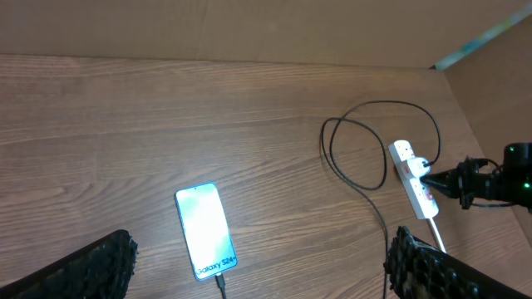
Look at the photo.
Relative to my fingers, the phone is on my left.
Moving straight along its axis, the tool tip reaches the level of the phone after 305 millimeters.
